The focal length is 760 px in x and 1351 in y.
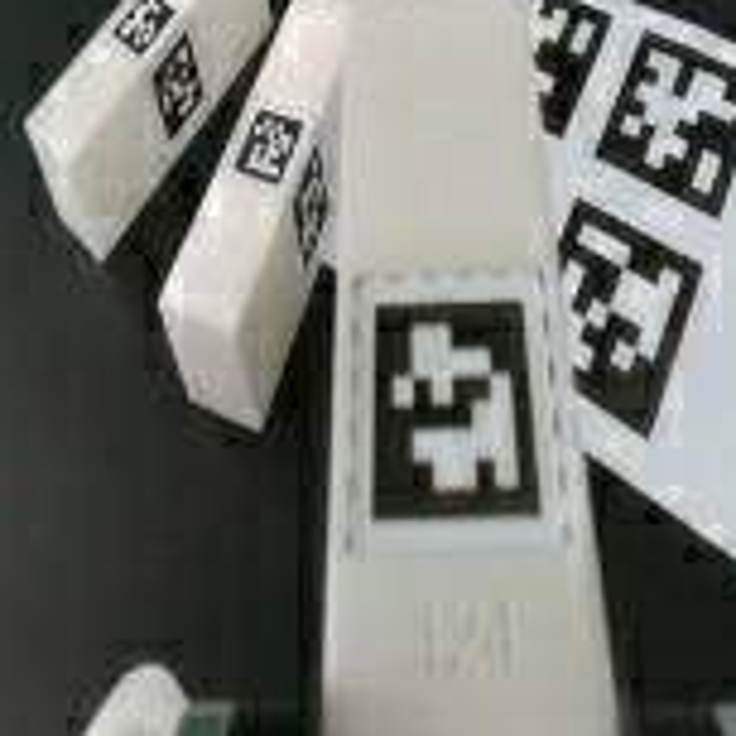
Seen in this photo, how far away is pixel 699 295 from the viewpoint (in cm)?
25.4

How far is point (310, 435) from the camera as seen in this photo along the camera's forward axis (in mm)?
265

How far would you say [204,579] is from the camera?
0.824ft

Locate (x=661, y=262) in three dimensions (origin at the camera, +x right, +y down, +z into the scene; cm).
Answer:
(10.4, -2.1, 26.2)

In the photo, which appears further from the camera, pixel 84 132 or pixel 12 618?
pixel 84 132

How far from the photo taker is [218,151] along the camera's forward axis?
1.092ft

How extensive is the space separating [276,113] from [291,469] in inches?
3.02

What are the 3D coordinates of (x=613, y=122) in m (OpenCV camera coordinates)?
(0.096, -0.054, 0.293)

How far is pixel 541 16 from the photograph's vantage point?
12.83 inches

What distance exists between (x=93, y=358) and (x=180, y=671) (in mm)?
93

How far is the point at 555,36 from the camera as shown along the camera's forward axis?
0.319 metres

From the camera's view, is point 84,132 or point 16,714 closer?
point 16,714

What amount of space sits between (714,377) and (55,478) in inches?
8.97

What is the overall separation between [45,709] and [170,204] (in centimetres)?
12.8

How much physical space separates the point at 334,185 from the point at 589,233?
0.321ft

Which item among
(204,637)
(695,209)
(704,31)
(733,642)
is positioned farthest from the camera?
(704,31)

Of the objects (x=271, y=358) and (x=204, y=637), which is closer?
(x=204, y=637)

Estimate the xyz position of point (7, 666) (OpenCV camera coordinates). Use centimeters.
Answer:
(-11.6, 5.4, 25.5)

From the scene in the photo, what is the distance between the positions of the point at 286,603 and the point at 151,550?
0.165 feet

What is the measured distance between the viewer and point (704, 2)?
308 millimetres

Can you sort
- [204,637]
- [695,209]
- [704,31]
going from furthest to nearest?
[704,31] → [695,209] → [204,637]

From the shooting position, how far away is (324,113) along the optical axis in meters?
0.284

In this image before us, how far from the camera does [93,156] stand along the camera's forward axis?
1.018ft
